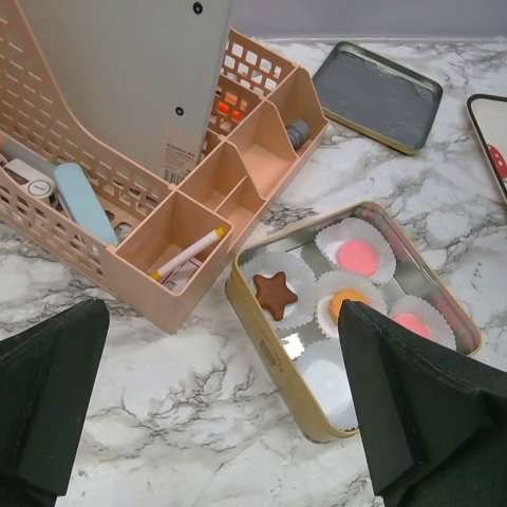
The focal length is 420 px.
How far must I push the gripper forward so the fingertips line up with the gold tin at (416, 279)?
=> about 17.4 cm
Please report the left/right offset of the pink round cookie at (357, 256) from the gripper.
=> right: 13.6 cm
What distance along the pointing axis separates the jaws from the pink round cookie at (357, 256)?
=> about 21.3 cm
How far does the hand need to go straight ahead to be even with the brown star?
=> about 15.3 cm
